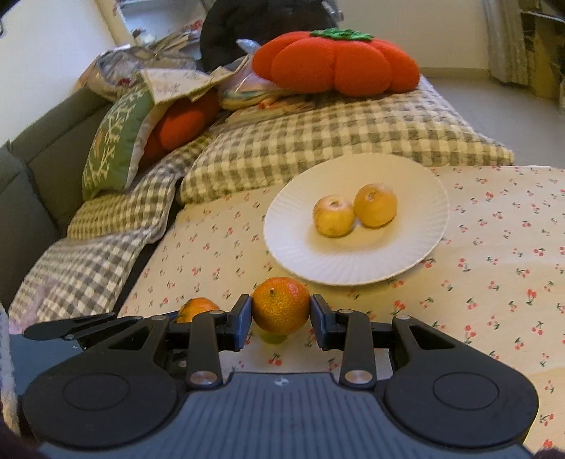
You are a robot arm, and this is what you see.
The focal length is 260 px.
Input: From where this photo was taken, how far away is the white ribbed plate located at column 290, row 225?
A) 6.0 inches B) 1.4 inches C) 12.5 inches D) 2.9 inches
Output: C)
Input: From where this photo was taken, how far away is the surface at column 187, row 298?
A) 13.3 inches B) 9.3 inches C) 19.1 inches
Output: A)
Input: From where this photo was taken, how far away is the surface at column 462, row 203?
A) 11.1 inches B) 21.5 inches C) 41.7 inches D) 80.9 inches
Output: A)
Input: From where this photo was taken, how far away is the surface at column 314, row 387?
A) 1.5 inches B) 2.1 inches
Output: B)
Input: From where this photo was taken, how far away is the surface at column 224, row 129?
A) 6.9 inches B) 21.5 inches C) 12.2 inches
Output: B)
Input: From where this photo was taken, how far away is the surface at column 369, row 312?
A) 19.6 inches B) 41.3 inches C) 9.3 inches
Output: C)
